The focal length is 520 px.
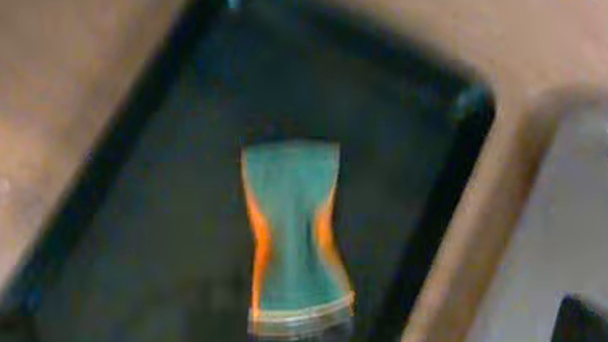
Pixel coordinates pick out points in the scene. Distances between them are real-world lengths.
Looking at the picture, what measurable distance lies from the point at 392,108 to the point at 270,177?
0.088 meters

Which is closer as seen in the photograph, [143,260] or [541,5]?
[143,260]

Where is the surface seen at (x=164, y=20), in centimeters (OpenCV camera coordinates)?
(-8.9, -9.6, 32.7)

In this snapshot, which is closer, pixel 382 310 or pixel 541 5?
pixel 382 310

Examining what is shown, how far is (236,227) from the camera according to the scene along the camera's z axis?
307 mm

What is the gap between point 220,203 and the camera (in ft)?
1.013

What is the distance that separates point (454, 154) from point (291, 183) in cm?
10.3

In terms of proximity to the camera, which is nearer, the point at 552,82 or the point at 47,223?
the point at 47,223

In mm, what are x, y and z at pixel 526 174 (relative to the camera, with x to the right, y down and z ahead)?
(139, 2, 325)

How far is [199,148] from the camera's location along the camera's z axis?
313 millimetres

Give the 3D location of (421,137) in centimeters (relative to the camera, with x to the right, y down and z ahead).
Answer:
(7.3, -2.1, 32.4)

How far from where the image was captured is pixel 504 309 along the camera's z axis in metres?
0.309

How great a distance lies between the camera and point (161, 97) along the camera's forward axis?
0.316 meters

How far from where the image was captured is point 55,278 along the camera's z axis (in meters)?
0.295

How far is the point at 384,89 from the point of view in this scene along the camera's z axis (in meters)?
0.327

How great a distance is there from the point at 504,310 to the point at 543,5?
20.2 centimetres

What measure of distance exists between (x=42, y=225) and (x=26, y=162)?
39 mm

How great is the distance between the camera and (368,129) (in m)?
0.322

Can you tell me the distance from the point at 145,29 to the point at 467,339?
27.0 centimetres

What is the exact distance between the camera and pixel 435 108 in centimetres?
32.7

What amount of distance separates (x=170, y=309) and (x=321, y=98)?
152 millimetres
